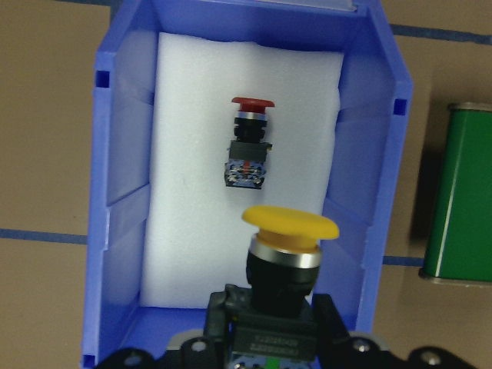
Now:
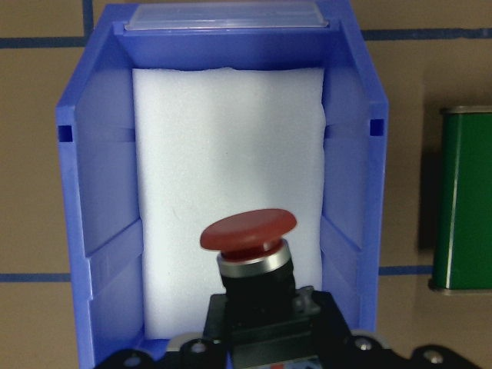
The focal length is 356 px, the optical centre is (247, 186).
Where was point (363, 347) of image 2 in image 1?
on the gripper
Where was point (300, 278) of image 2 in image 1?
hidden
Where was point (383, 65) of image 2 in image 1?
hidden
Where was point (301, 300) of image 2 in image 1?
on the gripper
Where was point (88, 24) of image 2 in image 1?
out of view
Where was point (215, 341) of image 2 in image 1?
on the gripper
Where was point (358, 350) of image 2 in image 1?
on the gripper
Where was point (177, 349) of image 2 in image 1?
on the gripper
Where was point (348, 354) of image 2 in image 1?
on the gripper
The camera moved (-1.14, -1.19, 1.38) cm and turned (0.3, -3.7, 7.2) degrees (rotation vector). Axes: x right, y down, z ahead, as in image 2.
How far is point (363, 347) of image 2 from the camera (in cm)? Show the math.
In image 1: it moves with the camera, so can't triangulate
Estimated depth ≈ 10.9 cm
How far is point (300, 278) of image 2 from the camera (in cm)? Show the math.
In image 1: hidden, so can't triangulate
Estimated depth ≈ 34.2 cm
